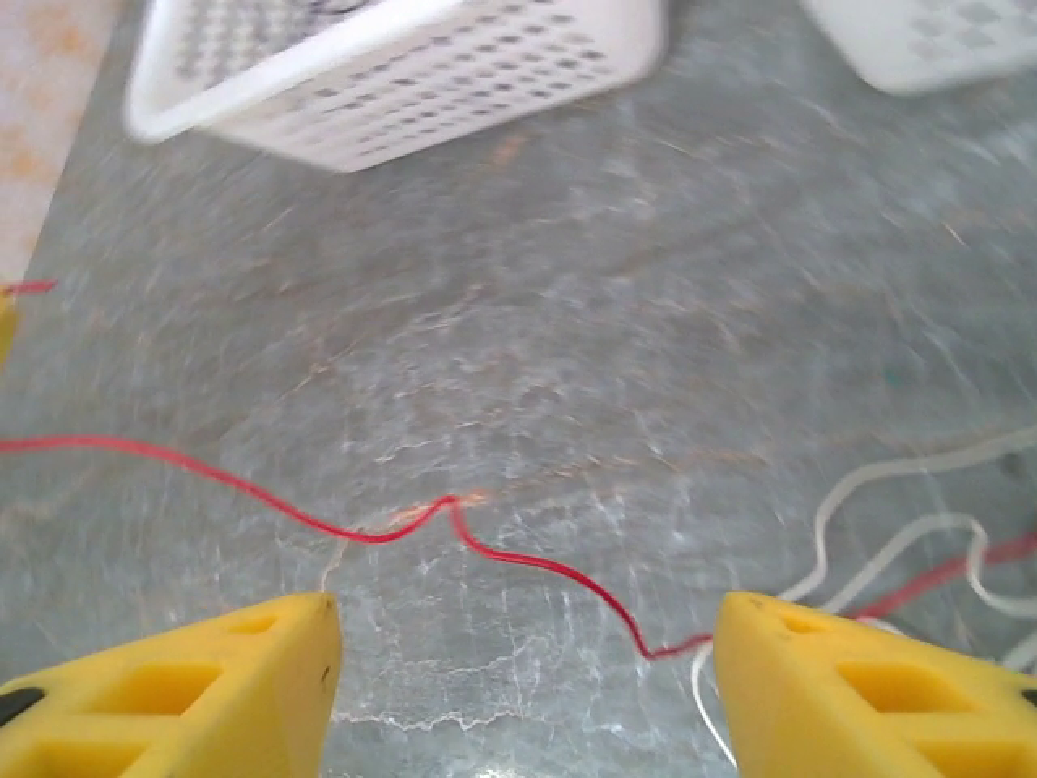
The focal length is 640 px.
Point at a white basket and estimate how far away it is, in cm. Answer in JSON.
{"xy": [341, 85], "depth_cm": 25.8}
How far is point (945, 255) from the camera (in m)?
0.197
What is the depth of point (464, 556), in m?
0.259
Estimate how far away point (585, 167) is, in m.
0.280
